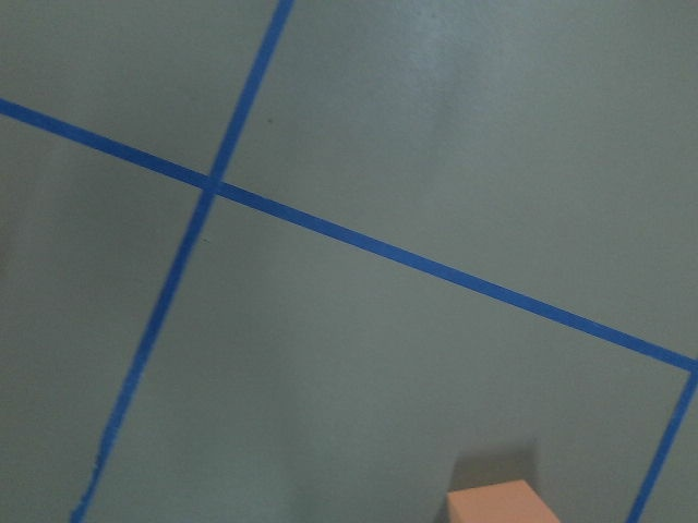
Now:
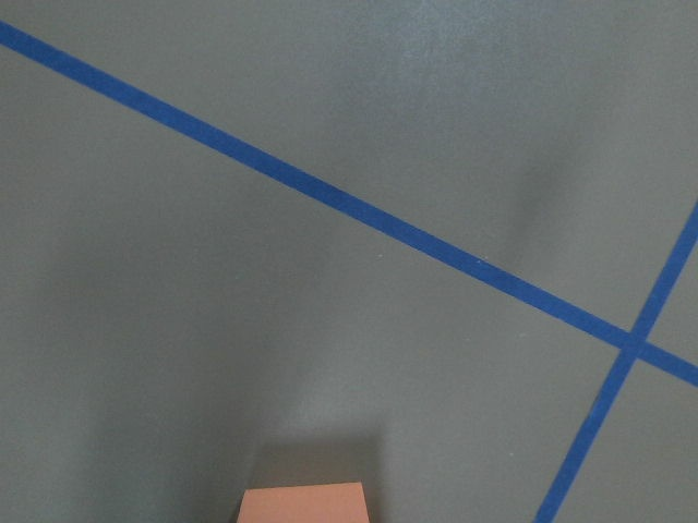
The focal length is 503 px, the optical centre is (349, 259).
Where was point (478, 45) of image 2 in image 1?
[609, 194]
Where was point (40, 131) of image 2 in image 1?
[338, 288]
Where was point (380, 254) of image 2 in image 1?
[560, 338]
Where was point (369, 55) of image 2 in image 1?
[540, 211]
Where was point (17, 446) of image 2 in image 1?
[339, 495]
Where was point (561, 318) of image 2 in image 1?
[681, 365]
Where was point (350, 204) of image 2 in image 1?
[538, 308]
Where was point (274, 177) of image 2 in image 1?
[487, 297]
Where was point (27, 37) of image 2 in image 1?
[324, 229]
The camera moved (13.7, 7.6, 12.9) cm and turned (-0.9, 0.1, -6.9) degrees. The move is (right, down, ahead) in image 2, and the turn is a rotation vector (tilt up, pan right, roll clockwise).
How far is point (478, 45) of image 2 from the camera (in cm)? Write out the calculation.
In image 1: (609, 194)
Lens distortion: small
With the camera's turn undone = (609, 194) rotated by (0.9, -0.1, 6.9) degrees = (615, 218)
Parallax in y = 218 - 45 = 173 px
Pixels from centre = 218 - 259 = -41 px
Depth = (focal length * move down - pixels from centre * move ahead) / parallax = (503 * 7.6 - (-41) * 12.9) / 173 = (3822.8 - (-528.9)) / 173 = 4351.7 / 173 = 25.2 cm
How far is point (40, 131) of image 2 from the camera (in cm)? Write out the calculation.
In image 1: (338, 288)
Lens distortion: small
With the camera's turn undone = (338, 288) rotated by (0.9, -0.1, 6.9) degrees = (334, 279)
Parallax in x = 334 - 40 = 294 px
Pixels from centre = 334 - 349 = -15 px
Depth = (focal length * move right - pixels from centre * move ahead) / parallax = (503 * 13.7 - (-15) * 12.9) / 294 = (6891.1 - (-193.5)) / 294 = 7084.6 / 294 = 24.1 cm
